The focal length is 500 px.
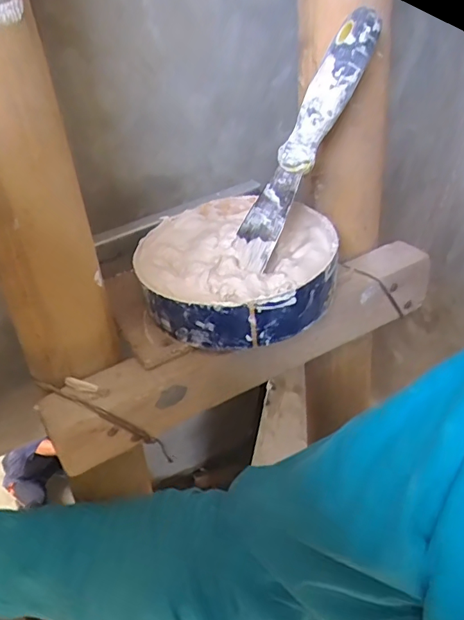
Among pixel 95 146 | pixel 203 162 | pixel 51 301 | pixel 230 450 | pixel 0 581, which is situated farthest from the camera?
pixel 230 450

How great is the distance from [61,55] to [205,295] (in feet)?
0.644

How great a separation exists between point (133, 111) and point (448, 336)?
2.175 feet

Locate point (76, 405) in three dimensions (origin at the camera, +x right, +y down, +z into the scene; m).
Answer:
(-0.096, 0.059, 0.307)

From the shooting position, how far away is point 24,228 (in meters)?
0.273

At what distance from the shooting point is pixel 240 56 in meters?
0.392

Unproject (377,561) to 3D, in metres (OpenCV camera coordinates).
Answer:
(0.069, 0.119, 0.238)

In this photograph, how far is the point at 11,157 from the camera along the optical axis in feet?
0.825

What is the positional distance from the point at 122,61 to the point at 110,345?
20.6 centimetres

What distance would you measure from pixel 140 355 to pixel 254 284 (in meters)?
0.091

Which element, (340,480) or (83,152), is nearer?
(340,480)

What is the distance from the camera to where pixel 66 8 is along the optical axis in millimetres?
327

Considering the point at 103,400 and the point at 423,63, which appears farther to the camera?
the point at 423,63

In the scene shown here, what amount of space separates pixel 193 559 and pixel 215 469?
0.980ft

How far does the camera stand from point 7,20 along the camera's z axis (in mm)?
228

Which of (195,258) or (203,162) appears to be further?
(203,162)

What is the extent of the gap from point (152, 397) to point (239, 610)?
5.86 inches

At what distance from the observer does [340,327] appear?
1.314ft

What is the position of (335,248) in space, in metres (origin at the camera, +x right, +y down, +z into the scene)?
(0.071, -0.042, 0.339)

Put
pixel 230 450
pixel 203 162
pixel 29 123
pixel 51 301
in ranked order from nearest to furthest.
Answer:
pixel 29 123
pixel 51 301
pixel 203 162
pixel 230 450

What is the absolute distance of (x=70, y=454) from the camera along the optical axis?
30.2 cm

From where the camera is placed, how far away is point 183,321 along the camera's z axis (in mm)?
322

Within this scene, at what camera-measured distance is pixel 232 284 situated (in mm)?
345
